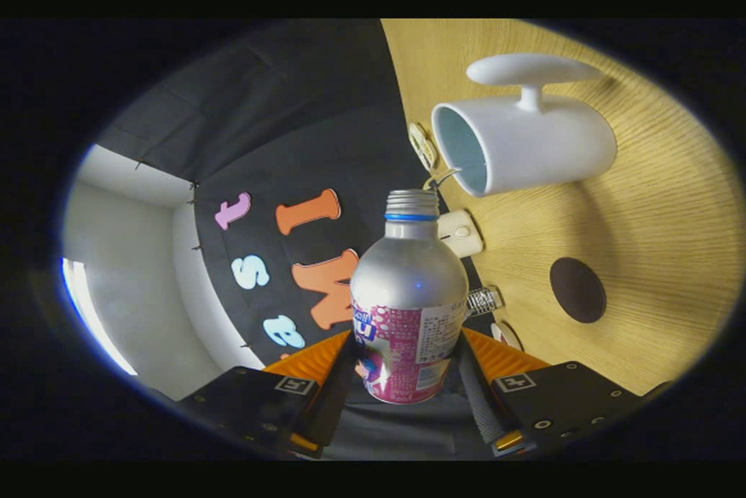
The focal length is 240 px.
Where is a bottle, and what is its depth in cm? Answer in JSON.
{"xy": [406, 305], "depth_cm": 10.1}
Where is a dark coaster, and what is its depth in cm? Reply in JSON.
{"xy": [578, 289], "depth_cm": 19.0}
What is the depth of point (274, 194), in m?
0.92
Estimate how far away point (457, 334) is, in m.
0.12
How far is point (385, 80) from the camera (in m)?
0.71
